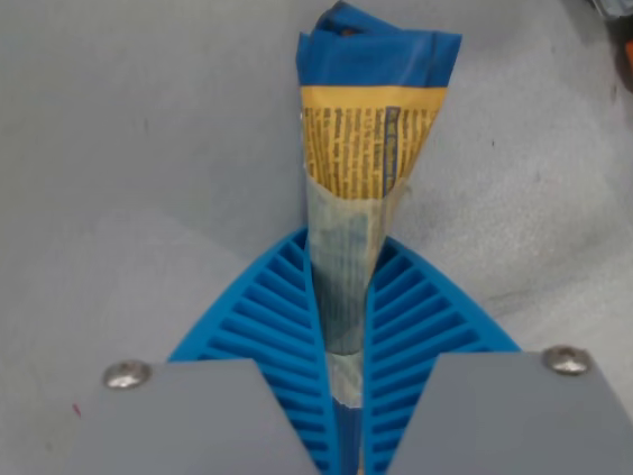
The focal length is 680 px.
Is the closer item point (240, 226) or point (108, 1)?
point (108, 1)

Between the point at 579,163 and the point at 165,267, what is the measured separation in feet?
0.41

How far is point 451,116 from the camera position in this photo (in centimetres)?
18.8

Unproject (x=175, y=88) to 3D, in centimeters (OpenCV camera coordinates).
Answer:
(-3.8, -4.0, 18.5)

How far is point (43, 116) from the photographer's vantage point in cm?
18.9

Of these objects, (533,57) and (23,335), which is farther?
(23,335)

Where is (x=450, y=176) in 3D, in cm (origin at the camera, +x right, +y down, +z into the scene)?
(3.9, -1.8, 19.5)

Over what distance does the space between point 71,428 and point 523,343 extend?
15.1 centimetres

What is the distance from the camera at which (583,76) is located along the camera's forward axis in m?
0.18

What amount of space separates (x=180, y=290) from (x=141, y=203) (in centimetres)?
2.9

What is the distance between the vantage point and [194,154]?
7.57 inches

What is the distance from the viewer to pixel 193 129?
0.19 m

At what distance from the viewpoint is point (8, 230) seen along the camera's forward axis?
7.98 inches

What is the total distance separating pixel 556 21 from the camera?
0.18 metres

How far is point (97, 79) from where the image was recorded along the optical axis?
185 millimetres

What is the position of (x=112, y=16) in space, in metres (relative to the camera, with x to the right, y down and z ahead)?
(-0.052, -0.057, 0.178)

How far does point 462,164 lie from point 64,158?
0.369ft

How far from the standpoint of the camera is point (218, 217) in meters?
0.20

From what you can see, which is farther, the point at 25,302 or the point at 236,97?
the point at 25,302

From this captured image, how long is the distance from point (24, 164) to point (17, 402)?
82 mm

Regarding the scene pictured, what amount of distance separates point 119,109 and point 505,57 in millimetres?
105
